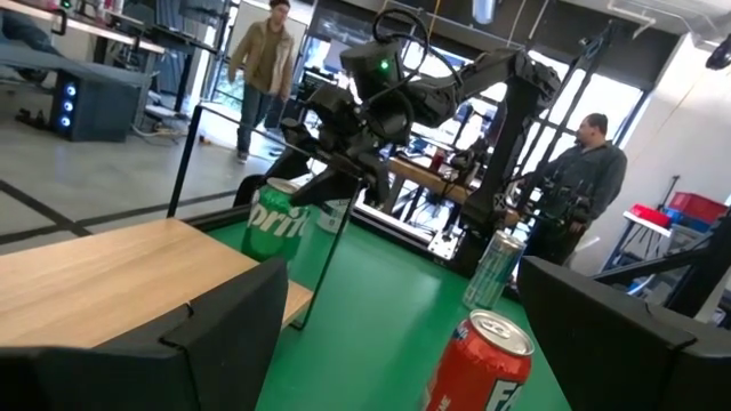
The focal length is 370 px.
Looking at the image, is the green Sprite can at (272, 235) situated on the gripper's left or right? left
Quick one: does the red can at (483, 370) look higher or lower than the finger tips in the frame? lower
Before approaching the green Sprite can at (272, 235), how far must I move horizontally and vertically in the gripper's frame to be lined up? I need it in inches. 4.9 in to the left / 4.8 in down
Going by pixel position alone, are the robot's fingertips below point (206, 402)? no
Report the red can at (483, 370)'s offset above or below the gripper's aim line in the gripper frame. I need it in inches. 6.3 in down
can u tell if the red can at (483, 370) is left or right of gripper right
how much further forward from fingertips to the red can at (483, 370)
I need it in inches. 5.1 in
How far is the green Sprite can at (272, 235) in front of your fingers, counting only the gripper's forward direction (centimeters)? 30.0 cm
